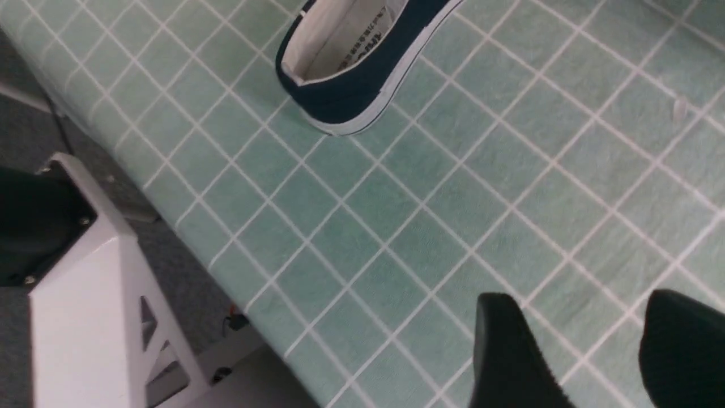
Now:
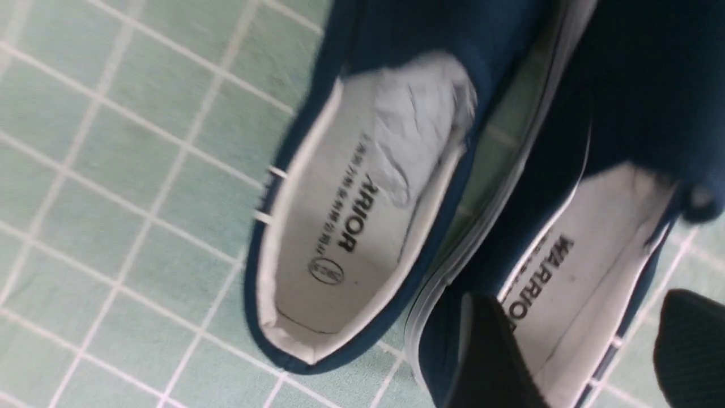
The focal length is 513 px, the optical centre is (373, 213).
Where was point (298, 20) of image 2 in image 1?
out of view
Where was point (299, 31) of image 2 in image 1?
out of view
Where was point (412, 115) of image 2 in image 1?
out of view
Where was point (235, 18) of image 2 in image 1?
out of view
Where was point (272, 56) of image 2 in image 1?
out of view
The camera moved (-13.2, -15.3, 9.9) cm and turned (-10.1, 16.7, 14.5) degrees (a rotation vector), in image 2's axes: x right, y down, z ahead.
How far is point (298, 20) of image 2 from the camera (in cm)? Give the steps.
Match in image 1: out of view, so can't triangulate
Depth by eye ~ 26.8 cm
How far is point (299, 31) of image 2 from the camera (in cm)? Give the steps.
Match in image 1: out of view, so can't triangulate
Depth by eye ~ 26.9 cm
